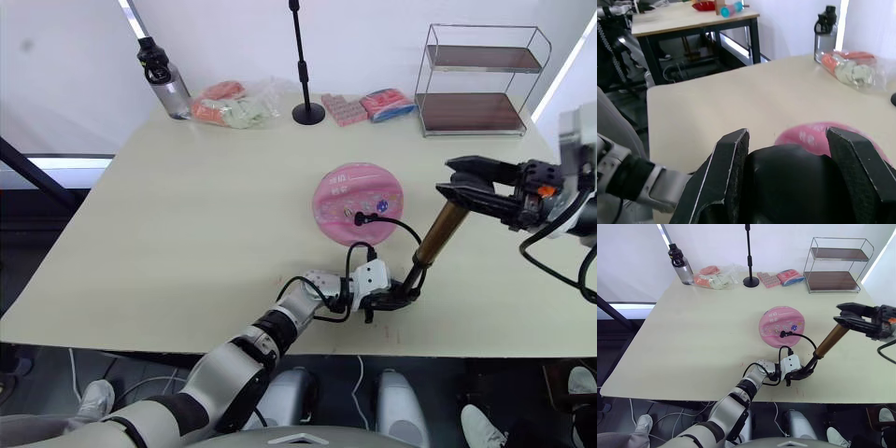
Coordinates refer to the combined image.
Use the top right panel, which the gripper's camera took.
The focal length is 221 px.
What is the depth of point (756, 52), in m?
1.524
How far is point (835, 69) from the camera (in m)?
0.697
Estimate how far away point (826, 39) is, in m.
0.774
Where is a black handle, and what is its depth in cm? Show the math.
Pixel: (791, 203)
Opposite edges: (743, 200), (850, 200)
Apparent span = 850 − 743 = 107 px
Physical span ≈ 3.4 cm
Distance from the camera = focal length × physical span ÷ apparent span = 221 × 3.4 ÷ 107 = 7.0 cm
